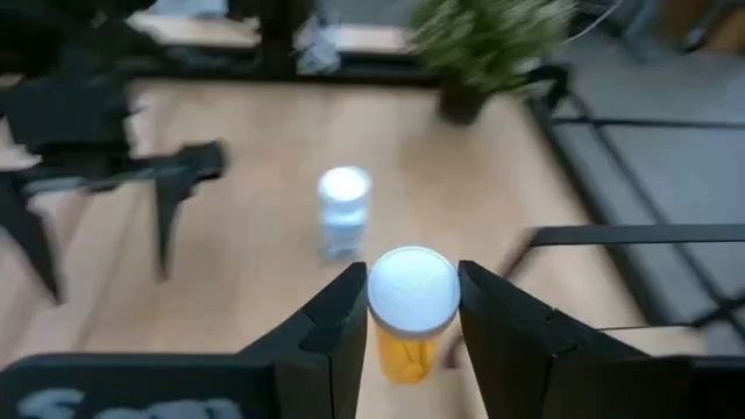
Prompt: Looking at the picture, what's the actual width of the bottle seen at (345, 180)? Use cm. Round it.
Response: 4cm

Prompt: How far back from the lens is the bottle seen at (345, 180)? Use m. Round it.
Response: 0.32m

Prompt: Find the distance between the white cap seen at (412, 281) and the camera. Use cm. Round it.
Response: 10cm

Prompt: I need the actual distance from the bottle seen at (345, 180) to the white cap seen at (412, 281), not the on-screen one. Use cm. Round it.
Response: 22cm

